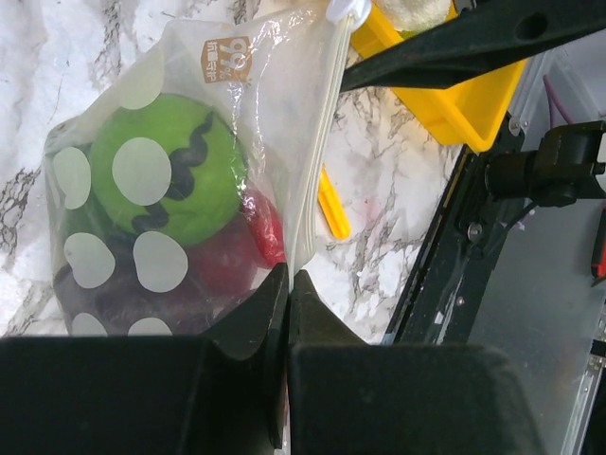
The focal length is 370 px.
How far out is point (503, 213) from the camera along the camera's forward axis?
1.799ft

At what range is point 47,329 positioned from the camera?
0.882ft

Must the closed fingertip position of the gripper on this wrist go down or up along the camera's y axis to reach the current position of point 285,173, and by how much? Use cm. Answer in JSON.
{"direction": "up", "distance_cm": 4.2}

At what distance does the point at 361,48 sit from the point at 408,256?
0.243 meters

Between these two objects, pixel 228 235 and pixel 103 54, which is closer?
pixel 228 235

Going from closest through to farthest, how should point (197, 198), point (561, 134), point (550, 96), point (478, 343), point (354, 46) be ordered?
point (197, 198), point (354, 46), point (561, 134), point (478, 343), point (550, 96)

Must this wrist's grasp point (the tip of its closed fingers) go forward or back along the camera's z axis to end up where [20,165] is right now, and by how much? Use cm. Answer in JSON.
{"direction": "forward", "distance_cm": 10.7}

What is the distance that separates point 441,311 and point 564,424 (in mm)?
440

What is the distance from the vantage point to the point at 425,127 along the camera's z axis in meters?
0.457

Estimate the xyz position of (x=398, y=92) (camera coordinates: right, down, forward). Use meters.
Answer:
(0.107, -0.160, 0.425)

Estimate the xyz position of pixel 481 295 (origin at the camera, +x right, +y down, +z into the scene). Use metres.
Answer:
(0.255, 0.092, 0.535)

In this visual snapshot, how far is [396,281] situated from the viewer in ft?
1.473

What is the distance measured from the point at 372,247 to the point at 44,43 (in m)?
0.346

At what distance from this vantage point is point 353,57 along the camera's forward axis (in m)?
0.399

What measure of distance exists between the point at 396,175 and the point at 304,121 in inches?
12.70

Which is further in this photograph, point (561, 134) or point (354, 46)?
point (561, 134)

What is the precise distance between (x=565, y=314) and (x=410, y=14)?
23.91 inches

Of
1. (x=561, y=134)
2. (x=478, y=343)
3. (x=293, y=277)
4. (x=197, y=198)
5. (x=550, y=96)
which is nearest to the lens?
(x=293, y=277)

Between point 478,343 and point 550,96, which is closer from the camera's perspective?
point 478,343

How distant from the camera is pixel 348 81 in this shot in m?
0.152

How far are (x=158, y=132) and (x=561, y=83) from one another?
71.7 centimetres

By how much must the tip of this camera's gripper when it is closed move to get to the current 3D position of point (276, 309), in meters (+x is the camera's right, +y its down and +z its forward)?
(-0.001, 0.001, -0.052)

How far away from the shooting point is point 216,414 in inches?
1.68

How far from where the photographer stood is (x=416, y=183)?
459 mm

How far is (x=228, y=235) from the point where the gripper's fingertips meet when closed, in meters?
0.035

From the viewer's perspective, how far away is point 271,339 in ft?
0.258

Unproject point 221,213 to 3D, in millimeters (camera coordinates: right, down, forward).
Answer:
(-37, -8, 162)
